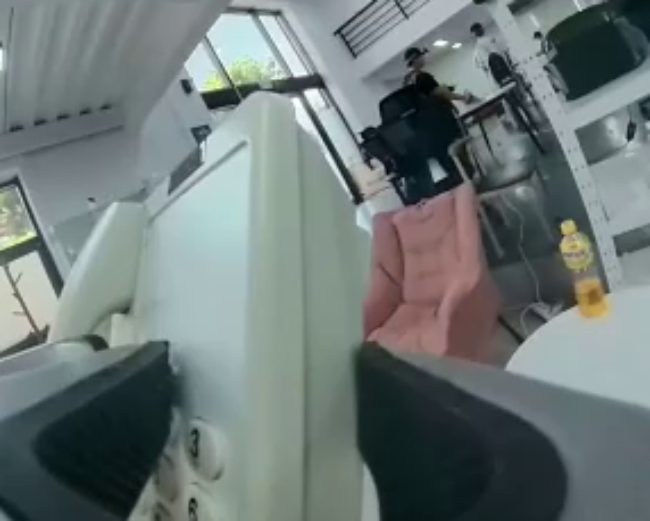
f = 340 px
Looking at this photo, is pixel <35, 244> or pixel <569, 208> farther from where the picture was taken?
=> pixel <35, 244>
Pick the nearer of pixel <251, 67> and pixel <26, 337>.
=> pixel <26, 337>
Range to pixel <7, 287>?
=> 2.40 metres
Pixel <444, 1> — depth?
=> 5.57 metres
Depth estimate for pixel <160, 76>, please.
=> 2.46 metres
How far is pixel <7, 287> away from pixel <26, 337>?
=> 0.50 metres
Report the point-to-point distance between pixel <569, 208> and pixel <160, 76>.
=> 3.29 metres
